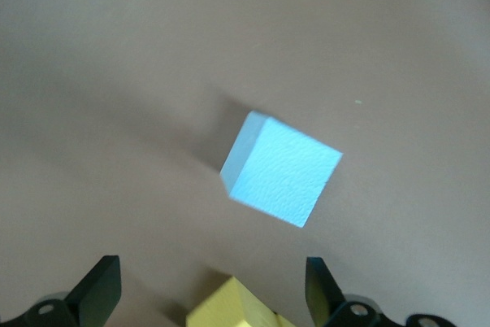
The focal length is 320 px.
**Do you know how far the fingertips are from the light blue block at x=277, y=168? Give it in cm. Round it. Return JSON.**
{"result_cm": 8}

